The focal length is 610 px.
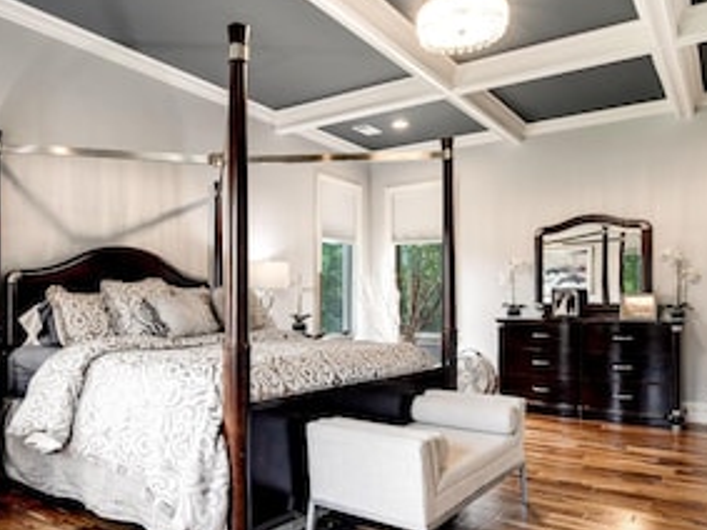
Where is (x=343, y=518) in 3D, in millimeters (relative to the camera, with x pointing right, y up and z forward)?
(-75, -1344, 3136)

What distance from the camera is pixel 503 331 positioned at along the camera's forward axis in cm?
628

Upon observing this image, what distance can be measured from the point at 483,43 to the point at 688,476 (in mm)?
2985

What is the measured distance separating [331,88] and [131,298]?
2.68 m

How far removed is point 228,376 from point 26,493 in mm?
1889

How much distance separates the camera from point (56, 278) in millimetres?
3963

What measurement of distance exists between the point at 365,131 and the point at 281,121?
965mm

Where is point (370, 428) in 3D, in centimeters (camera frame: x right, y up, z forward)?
(6, -72, 262)

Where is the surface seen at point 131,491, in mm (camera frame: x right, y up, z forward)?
(-1076, -1083, 2755)

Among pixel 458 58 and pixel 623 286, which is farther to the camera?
pixel 623 286

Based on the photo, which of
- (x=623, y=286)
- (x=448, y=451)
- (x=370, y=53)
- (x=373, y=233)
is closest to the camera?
(x=448, y=451)

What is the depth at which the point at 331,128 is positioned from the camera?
257 inches

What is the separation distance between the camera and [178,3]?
3.82m

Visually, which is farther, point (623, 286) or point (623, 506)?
point (623, 286)

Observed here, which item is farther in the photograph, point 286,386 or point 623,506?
point 623,506

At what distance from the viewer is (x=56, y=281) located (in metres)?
3.96

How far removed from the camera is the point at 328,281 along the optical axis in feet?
23.8

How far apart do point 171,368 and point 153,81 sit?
10.0ft

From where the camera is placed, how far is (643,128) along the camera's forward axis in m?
6.22

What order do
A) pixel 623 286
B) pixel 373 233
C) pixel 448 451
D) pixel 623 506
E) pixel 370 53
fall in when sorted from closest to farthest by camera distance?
pixel 448 451 → pixel 623 506 → pixel 370 53 → pixel 623 286 → pixel 373 233

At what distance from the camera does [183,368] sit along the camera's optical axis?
8.78ft

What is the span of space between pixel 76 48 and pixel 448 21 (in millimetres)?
2714

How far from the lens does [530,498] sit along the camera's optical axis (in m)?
3.53
